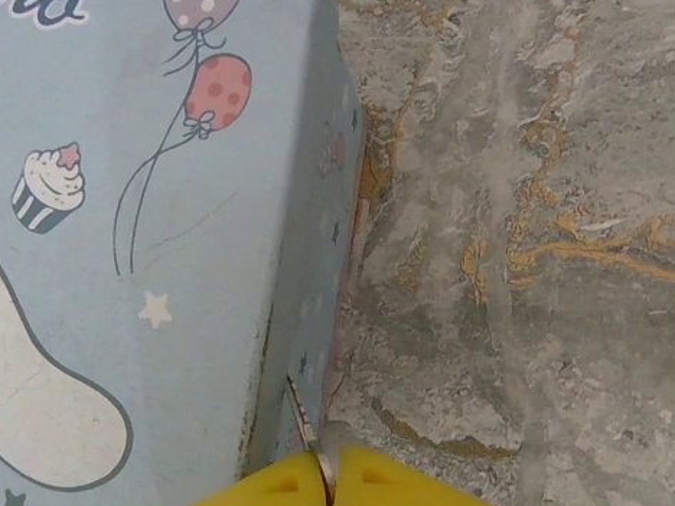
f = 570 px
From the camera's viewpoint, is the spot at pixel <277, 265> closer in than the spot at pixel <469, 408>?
Yep

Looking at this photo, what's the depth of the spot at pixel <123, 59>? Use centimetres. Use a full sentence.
The depth of the spot at pixel <123, 59> is 9.6 cm.

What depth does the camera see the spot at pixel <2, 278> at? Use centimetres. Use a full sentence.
From the look of it, the spot at pixel <2, 278> is 9.5 cm from the camera.

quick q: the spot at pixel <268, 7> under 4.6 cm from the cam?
Nope

